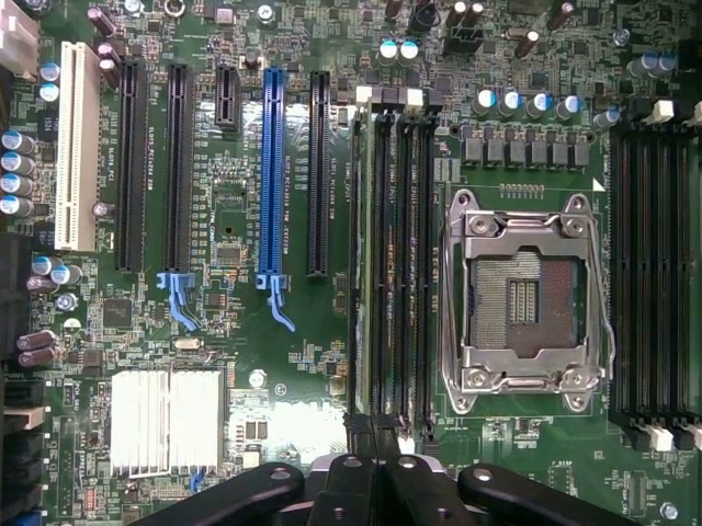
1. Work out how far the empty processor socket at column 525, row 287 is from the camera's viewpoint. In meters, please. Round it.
Approx. 0.20 m.
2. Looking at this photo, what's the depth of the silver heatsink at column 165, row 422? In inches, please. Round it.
Approx. 7 in.
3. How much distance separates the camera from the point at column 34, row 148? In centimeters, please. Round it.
Approx. 19 cm.
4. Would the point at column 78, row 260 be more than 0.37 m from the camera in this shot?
Nope.
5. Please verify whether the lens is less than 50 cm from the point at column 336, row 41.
Yep.
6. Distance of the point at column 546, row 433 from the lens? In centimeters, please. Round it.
Approx. 20 cm.
